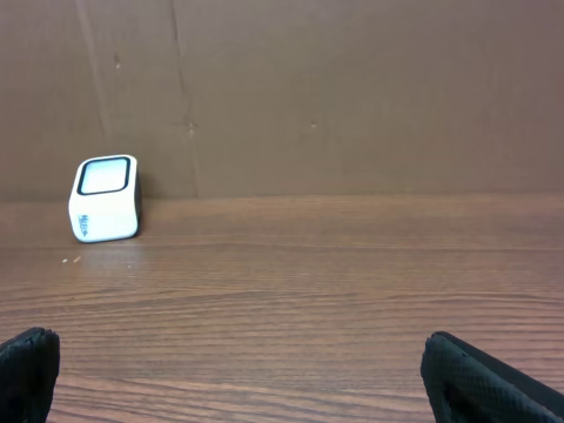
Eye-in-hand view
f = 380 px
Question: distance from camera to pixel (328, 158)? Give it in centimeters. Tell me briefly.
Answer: The camera is separated from pixel (328, 158) by 60.5 centimeters.

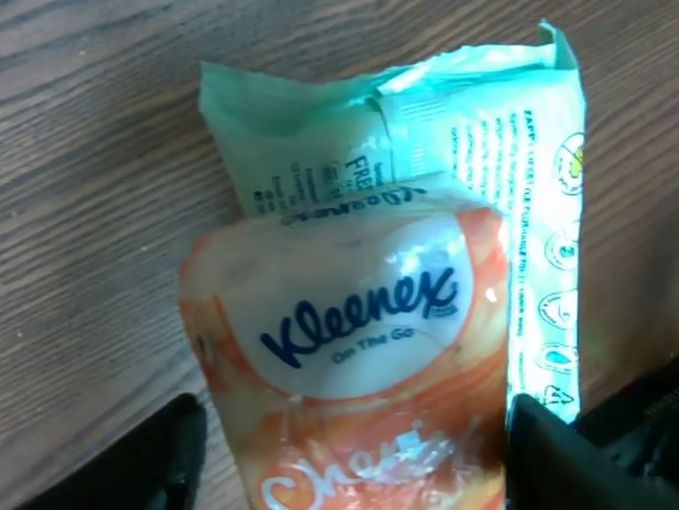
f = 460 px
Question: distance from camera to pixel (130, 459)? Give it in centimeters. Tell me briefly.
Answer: The camera is separated from pixel (130, 459) by 6.6 centimeters.

